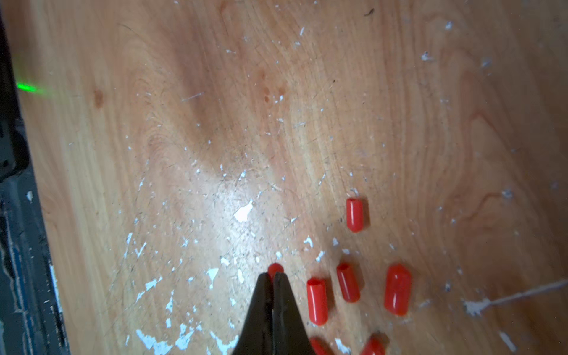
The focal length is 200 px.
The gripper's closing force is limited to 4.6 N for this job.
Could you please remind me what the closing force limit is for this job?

The closing force limit for this job is 4.6 N.

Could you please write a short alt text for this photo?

A dark gripper tip hovers over small red cylindrical pieces scattered on a worn wood-grain surface.

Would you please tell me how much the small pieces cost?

I can't tell their price from the photo.

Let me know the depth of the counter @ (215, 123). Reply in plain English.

It's roughly 15.4 centimeters from the lens.

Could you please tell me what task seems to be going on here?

The gripper seems to be picking up small pieces one at a time.

